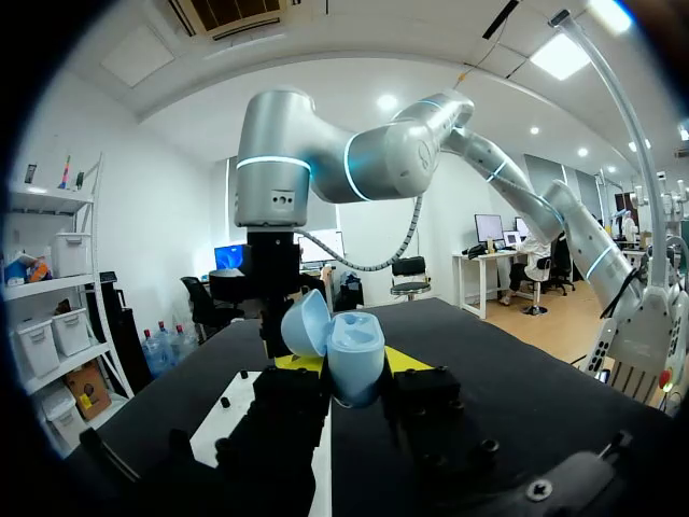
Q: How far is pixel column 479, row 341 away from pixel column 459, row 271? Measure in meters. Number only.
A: 2.52
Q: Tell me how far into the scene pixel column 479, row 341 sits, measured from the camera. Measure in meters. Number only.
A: 0.35
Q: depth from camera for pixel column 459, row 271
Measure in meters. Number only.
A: 2.63
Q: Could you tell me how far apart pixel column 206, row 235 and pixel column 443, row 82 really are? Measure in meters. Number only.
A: 3.37
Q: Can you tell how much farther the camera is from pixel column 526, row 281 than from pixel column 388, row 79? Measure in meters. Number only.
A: 0.41
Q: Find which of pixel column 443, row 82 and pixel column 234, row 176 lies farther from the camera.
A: pixel column 234, row 176
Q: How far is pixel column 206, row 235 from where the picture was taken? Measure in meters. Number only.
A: 2.61
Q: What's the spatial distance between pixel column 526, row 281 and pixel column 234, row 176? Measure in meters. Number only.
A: 3.98
